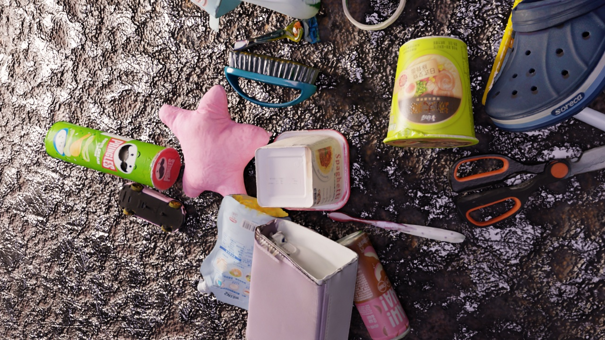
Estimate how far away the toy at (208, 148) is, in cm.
65.2
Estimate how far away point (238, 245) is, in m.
0.643
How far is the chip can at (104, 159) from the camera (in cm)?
72.9
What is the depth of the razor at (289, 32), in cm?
63.8
